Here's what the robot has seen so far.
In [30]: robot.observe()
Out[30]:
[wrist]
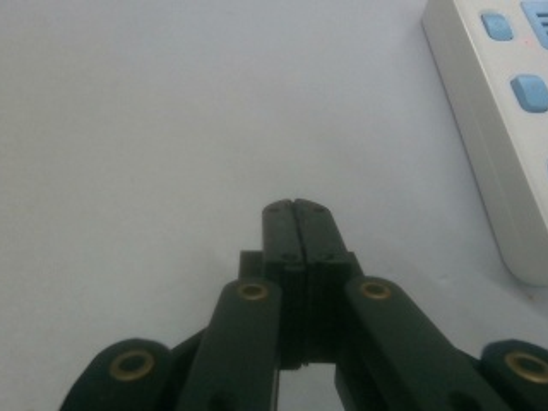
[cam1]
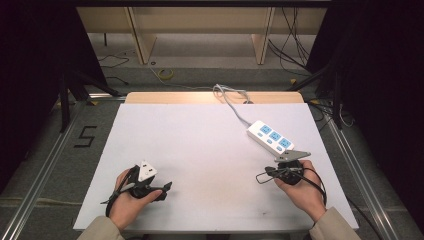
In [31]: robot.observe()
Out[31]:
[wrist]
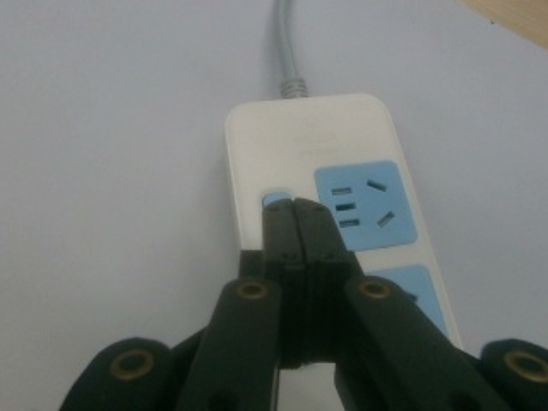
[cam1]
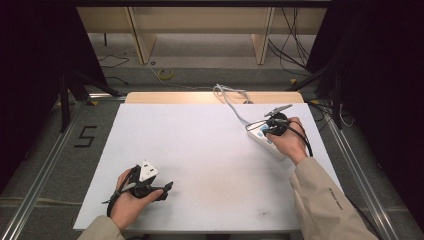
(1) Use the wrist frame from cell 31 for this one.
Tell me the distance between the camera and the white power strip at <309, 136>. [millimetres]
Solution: It's 151 millimeters away.
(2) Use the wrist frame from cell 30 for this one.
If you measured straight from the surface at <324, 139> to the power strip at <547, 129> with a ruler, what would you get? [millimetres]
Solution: About 89 millimeters.
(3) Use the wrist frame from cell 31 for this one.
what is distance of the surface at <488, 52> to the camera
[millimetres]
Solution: Depth: 219 millimeters.
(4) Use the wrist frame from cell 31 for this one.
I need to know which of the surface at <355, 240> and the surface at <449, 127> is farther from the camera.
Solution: The surface at <449, 127> sits farther back.
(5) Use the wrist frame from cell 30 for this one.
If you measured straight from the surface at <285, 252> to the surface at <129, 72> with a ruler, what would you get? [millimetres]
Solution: It comes to 152 millimeters.
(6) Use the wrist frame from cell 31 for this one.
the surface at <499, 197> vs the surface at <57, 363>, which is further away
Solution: the surface at <499, 197>
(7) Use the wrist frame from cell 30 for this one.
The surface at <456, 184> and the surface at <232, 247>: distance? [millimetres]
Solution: Approximately 105 millimeters.
